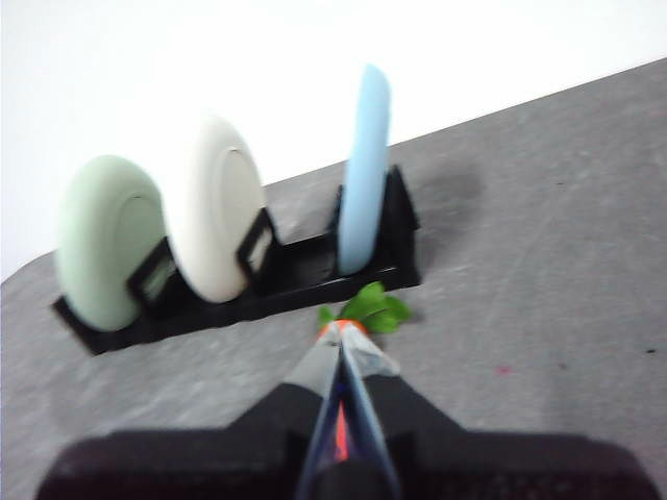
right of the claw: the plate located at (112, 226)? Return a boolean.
false
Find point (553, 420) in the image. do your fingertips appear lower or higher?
Higher.
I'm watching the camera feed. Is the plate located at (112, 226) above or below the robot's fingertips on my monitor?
Above.
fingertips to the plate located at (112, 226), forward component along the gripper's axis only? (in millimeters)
Approximately 334 millimeters.
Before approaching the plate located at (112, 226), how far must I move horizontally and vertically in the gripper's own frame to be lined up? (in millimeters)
229 millimeters to the left / 78 millimeters down.
